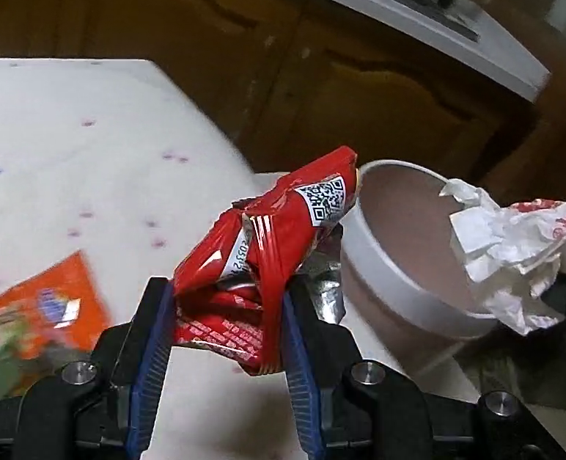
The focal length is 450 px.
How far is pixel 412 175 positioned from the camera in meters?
0.490

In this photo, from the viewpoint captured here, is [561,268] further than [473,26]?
No

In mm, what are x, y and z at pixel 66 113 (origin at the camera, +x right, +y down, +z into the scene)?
(-188, -100, 352)

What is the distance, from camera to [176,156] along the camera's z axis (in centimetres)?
36.8

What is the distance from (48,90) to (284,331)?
36.4cm

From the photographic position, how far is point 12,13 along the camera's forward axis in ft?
2.451

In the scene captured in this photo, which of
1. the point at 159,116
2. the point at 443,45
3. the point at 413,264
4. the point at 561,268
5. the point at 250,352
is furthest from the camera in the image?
the point at 443,45

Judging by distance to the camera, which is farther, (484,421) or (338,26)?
(338,26)

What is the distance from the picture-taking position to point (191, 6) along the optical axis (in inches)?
28.91

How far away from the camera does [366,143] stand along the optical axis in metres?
0.894

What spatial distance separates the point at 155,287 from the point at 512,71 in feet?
2.763

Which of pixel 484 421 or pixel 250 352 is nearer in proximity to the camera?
pixel 484 421

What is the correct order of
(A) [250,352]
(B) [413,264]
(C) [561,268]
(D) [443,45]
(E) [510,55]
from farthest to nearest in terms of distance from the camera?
(E) [510,55]
(D) [443,45]
(B) [413,264]
(C) [561,268]
(A) [250,352]

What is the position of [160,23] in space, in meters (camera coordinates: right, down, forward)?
(-0.223, -0.385, 0.757)

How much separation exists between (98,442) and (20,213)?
257 mm

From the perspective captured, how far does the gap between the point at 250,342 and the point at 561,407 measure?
163.3 centimetres

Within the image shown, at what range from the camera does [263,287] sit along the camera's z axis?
0.118 m

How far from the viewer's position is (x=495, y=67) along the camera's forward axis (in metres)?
0.728

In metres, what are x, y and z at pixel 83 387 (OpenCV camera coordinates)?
(-0.035, 0.029, 0.072)

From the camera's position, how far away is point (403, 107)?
2.734ft

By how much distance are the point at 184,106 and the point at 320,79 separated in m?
0.451

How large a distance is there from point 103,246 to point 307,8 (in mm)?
617

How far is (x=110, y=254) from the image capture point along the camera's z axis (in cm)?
28.2
